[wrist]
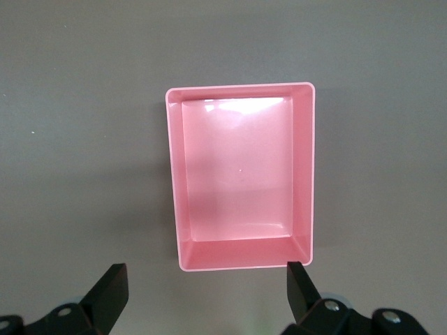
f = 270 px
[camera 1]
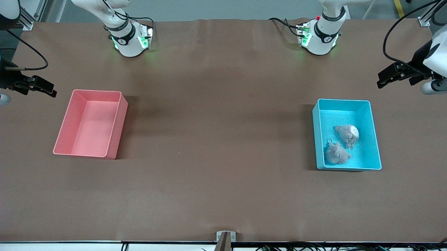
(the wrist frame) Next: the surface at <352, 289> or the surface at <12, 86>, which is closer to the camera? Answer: surface at <12, 86>
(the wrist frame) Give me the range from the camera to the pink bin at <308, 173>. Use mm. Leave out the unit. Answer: 474
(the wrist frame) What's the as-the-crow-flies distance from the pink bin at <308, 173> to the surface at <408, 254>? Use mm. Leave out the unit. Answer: 340
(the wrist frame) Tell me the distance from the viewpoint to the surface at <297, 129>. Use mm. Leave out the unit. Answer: 514
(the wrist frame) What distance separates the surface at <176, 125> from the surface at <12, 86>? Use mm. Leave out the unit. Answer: 339
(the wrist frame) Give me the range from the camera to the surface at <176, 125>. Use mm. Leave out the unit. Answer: 483
